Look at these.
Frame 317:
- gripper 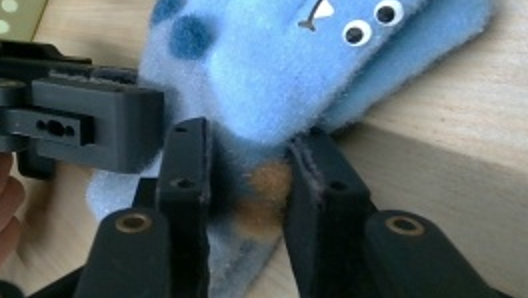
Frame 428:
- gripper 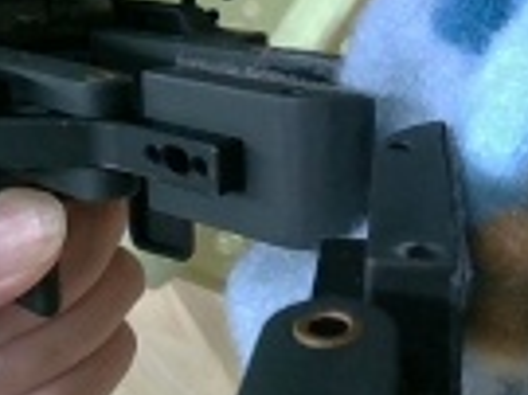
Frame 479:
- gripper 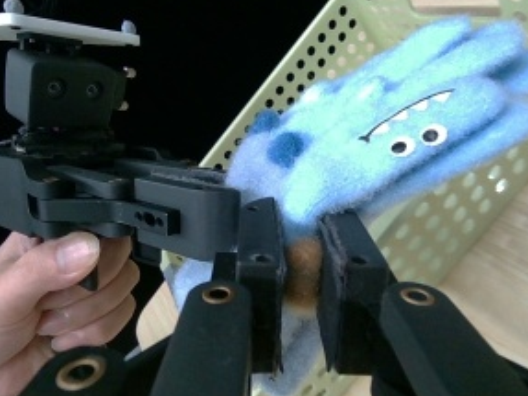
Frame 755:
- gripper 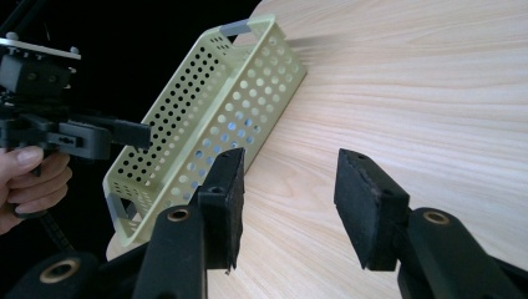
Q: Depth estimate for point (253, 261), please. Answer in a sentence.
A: Point (253, 261) sits 25.9 centimetres from the camera.
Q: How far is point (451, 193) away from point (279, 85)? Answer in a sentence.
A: From point (451, 193) to point (279, 85) it is 21.0 centimetres.
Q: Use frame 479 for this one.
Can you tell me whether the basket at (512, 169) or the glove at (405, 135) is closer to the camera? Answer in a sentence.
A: Of the basket at (512, 169) and the glove at (405, 135), the camera is closer to the glove.
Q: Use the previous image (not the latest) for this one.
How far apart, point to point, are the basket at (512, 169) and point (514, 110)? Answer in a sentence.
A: The distance from the basket at (512, 169) to point (514, 110) is 16.5 centimetres.
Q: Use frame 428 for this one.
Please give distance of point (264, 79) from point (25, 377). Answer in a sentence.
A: From point (264, 79) to point (25, 377) it is 10.1 centimetres.
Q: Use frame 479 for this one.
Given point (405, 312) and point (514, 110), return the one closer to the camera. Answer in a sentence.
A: Of point (405, 312) and point (514, 110), the camera is closer to point (405, 312).
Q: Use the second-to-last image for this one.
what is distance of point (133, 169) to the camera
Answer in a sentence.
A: The camera depth at point (133, 169) is 17.9 centimetres.
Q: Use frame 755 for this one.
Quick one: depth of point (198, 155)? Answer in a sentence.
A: The distance from the camera to point (198, 155) is 29.5 centimetres.
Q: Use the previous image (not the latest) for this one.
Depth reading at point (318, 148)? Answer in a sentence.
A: Measured from the camera, point (318, 148) is 9.3 centimetres away.
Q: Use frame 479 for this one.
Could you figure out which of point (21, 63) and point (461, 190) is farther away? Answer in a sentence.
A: Comparing point (21, 63) with point (461, 190), the object at greater depth is point (461, 190).
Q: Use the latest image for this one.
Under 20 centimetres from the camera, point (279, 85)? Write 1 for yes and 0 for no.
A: 0
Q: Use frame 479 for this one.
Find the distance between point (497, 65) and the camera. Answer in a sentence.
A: Relative to the camera, point (497, 65) sits at a depth of 9.6 centimetres.
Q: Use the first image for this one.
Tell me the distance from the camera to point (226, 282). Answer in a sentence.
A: Point (226, 282) is at a depth of 11.4 centimetres.
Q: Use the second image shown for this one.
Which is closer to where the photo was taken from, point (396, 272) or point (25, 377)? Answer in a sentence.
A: When point (396, 272) and point (25, 377) are compared by distance to the camera, the closer is point (396, 272).
